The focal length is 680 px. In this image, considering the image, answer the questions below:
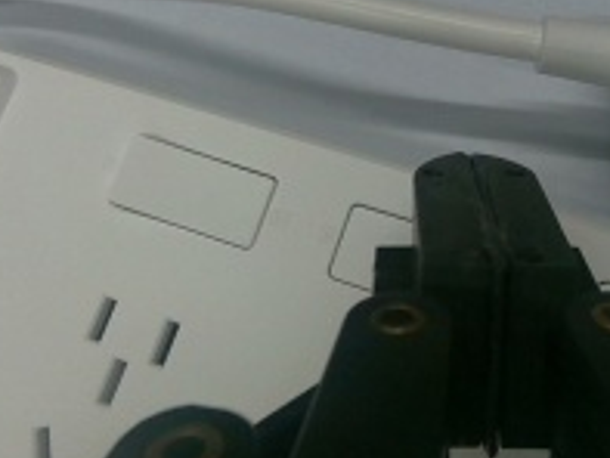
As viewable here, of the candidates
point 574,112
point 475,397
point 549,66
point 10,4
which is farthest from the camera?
point 10,4

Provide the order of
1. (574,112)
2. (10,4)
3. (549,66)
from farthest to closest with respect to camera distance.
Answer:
(10,4) > (574,112) > (549,66)

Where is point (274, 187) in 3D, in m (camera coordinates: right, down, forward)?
(-0.005, -0.008, 0.123)

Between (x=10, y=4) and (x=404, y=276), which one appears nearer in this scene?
(x=404, y=276)

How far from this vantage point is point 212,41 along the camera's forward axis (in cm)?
16.0

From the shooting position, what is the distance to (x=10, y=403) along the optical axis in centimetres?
12.7

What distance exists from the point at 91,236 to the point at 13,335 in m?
0.02

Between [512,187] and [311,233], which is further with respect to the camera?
[311,233]

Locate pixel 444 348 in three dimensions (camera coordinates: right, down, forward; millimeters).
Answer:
(14, 12, 67)

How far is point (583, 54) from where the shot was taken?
11.0cm

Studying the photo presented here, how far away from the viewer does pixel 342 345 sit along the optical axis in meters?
0.07

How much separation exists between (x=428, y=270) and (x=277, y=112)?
84 mm

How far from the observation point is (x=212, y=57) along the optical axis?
0.521ft

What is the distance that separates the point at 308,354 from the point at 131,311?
0.03 m

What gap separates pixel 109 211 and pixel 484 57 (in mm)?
83

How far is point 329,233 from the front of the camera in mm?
119

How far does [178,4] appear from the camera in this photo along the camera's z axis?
164 mm

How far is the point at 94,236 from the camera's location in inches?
5.10

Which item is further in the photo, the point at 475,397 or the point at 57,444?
the point at 57,444

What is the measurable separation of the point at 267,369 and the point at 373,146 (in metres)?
0.05

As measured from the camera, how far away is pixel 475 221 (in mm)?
83

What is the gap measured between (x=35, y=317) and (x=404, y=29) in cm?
8.4

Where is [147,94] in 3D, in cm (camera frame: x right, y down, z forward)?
(-3.0, -2.6, 13.4)
